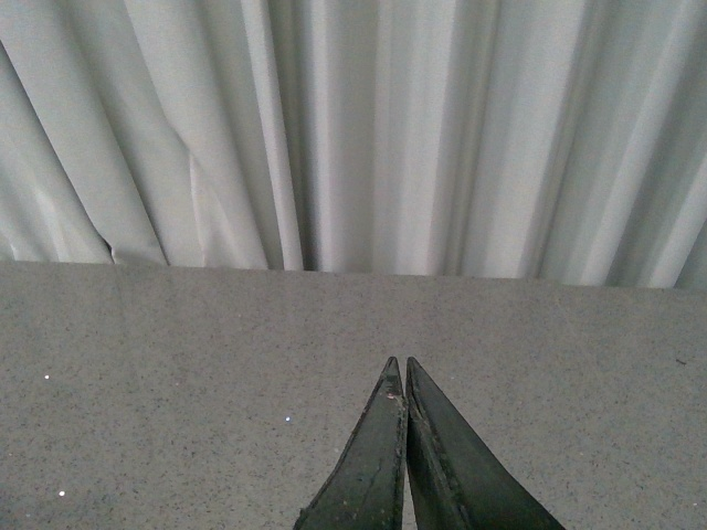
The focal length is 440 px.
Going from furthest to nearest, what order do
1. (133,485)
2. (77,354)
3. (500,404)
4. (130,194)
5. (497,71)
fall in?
(130,194), (497,71), (77,354), (500,404), (133,485)

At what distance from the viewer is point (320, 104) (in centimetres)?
54.3

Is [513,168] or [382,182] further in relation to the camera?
[382,182]

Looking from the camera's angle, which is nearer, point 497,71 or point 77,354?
point 77,354

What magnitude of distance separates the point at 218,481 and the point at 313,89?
44.7cm

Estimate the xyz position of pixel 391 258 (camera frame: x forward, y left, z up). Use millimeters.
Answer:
(699, -60, 18)

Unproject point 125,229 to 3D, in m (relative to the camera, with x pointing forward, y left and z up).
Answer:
(0.632, 0.331, 0.060)

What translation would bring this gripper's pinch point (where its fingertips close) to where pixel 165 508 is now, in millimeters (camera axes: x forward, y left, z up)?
(256, 162, -172)

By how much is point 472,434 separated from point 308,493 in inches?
13.35

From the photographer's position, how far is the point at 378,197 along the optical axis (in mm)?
649

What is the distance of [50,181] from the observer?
0.600 meters

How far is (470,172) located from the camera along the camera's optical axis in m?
0.626

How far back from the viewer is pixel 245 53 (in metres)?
0.527

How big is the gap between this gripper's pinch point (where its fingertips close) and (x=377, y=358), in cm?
41.6

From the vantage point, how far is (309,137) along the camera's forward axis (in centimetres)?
58.8

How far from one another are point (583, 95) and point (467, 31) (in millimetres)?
182

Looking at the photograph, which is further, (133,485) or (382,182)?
(382,182)

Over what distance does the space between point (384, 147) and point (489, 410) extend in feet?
1.194

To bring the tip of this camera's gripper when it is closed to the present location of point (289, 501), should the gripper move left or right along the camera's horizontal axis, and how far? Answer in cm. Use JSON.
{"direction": "left", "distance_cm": 6.1}

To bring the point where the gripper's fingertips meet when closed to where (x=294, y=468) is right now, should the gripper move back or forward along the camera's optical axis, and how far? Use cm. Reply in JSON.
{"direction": "forward", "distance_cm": 28.7}

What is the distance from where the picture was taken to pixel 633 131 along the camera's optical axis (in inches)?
21.07

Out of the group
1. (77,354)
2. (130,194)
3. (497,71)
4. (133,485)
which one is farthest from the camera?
(130,194)

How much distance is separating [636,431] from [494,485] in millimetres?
458

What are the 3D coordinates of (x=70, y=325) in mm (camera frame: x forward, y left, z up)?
(558, 363, -70)

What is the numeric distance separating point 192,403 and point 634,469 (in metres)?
0.422

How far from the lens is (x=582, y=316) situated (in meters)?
0.581

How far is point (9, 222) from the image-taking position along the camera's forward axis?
2.160 ft
